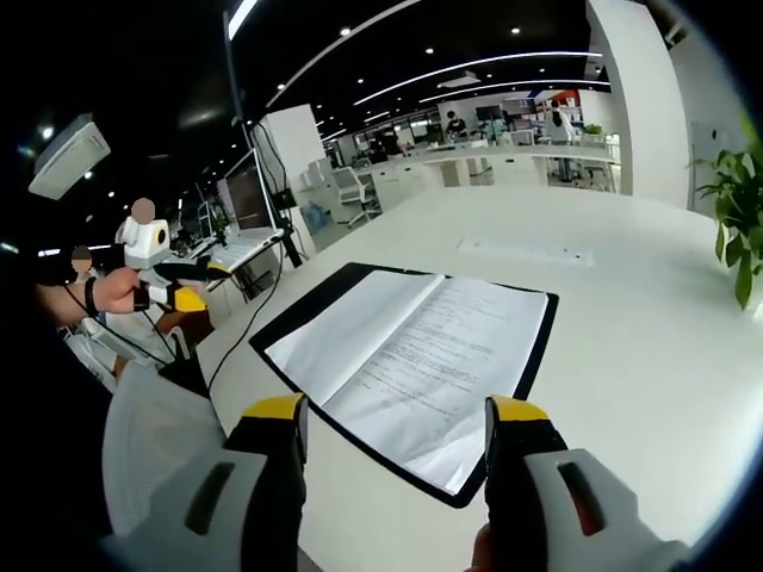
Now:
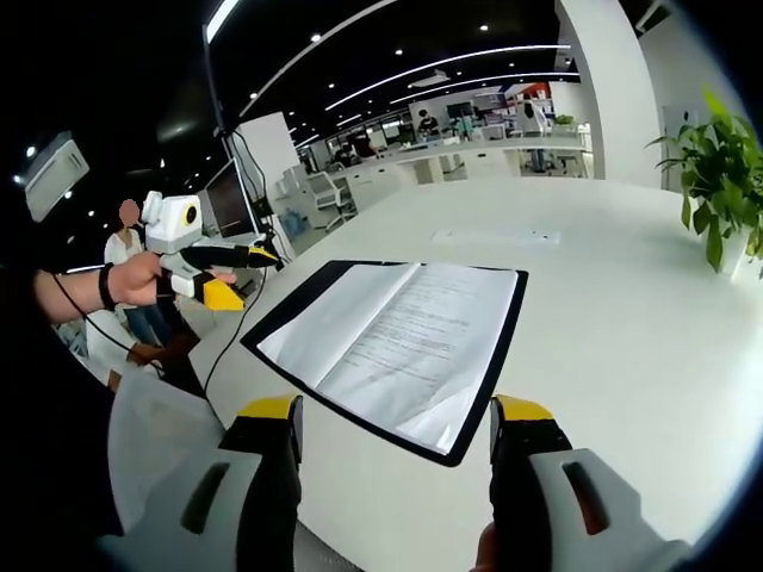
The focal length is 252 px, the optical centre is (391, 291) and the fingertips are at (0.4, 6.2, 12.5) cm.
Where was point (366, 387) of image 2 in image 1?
[377, 413]
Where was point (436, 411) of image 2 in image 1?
[450, 450]
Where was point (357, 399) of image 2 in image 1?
[366, 425]
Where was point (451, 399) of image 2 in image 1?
[467, 438]
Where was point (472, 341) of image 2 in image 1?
[495, 372]
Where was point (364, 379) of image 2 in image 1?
[375, 403]
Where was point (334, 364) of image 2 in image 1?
[344, 382]
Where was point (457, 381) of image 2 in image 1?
[475, 418]
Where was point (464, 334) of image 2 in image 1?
[487, 363]
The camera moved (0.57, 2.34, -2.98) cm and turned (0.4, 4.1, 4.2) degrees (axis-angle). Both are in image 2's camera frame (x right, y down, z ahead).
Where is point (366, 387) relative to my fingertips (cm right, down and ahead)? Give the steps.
Match in image 1: (377, 413)
Lens distortion: too large to triangulate
Depth ~ 27.6 cm
Right of the camera ~ -2.9 cm
Down from the camera ~ 11.2 cm
From the fingertips = (right, down, depth) - fingertips = (-2.9, 11.2, 27.6) - (0.4, 6.2, 12.5) = (-3.3, 5.0, 15.1) cm
Would closing now pinch that exact spot? no
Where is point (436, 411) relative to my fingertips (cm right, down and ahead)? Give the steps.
Match in image 1: (450, 450)
Lens distortion: too large to triangulate
Depth ~ 22.3 cm
Right of the camera ~ 4.4 cm
Down from the camera ~ 11.7 cm
From the fingertips = (right, down, depth) - fingertips = (4.4, 11.7, 22.3) - (0.4, 6.2, 12.5) = (4.0, 5.5, 9.8) cm
Would closing now pinch that exact spot? no
